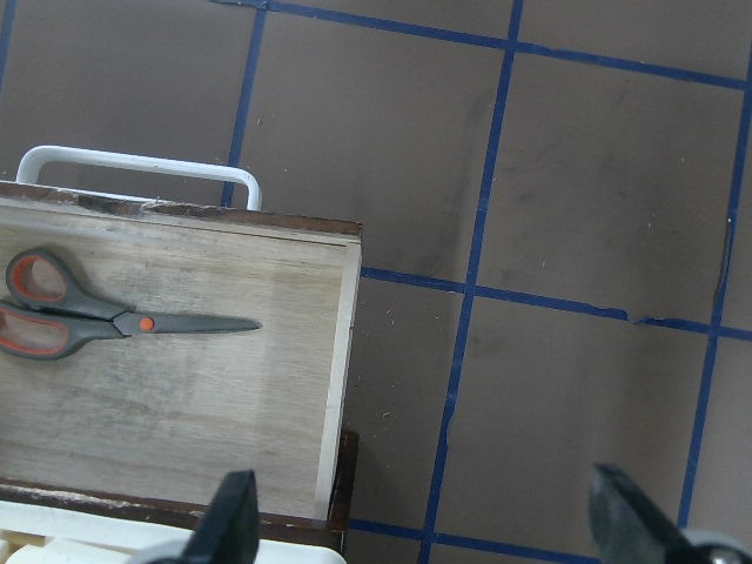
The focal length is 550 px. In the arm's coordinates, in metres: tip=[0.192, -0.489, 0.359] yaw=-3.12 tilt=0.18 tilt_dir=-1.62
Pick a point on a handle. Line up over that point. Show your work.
Handle: at (40, 281)
Spot straight below the gripper: (390, 373)
Error right in the image ≈ -0.259 m
Error up in the image ≈ 0.083 m
Image right, in the arm's axes = (cos(yaw), sin(yaw)) = (cos(-3.12), sin(-3.12)) = (-1.000, -0.022)
Image up, in the arm's axes = (-sin(yaw), cos(yaw)) = (0.022, -1.000)
Move = error right · image right + error up · image up = -0.259 · (-1.000, -0.022) + 0.083 · (0.022, -1.000) = (0.261, -0.077) m
New position = tip + move = (0.192, -0.489) + (0.261, -0.077) = (0.453, -0.566) m
Length of the move = √(0.261² + (-0.077)²) = 0.272 m
Lined up before the move (within 0.02 m)? 0.272 ≥ 0.02, so no
